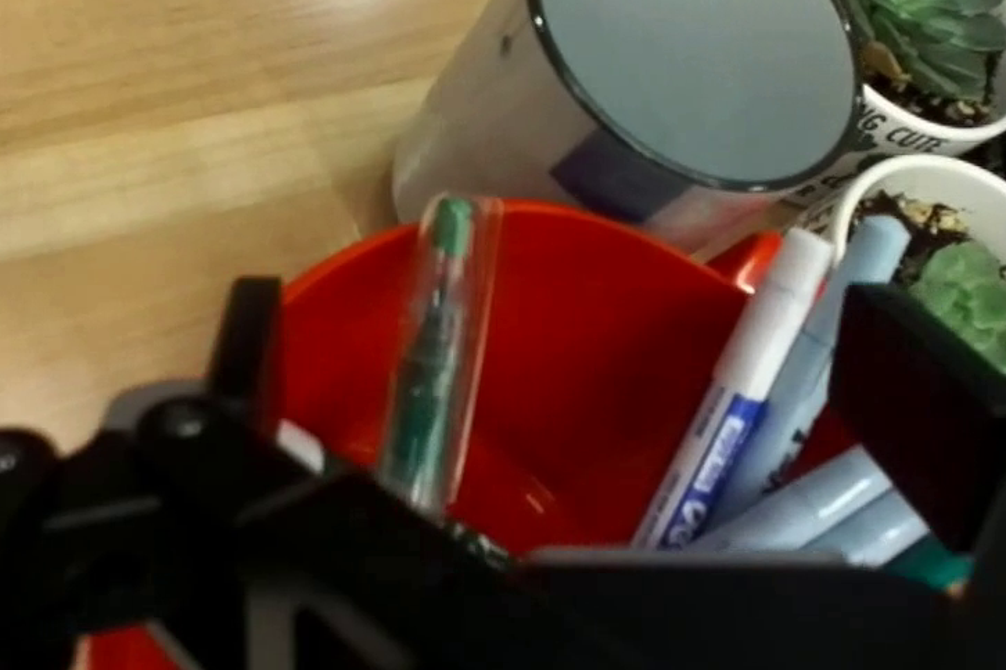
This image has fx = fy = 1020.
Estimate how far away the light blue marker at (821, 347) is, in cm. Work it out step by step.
True span ≈ 6.3 cm
Opposite edges: (732, 517), (891, 218)
Span in the image = √((891 − 732)² + (517 − 218)²) = 339 px
Depth = focal length × true span ÷ span in the image = 1020 × 6.3 ÷ 339 = 19.0 cm
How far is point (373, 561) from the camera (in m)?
0.085
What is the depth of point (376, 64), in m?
0.287
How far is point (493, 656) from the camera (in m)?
0.073
